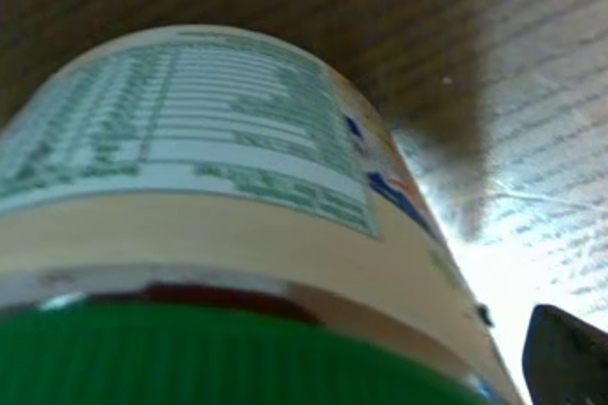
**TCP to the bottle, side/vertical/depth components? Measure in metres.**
left by 0.004 meters, up by 0.047 meters, back by 0.041 meters

